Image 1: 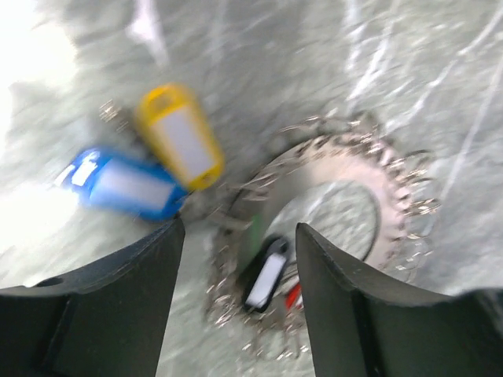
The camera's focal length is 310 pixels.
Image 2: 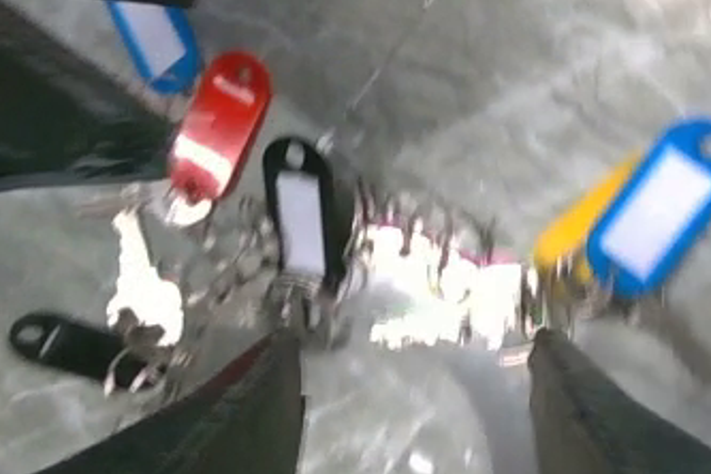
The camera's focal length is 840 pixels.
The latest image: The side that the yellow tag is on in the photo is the right.
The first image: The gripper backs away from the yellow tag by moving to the right.
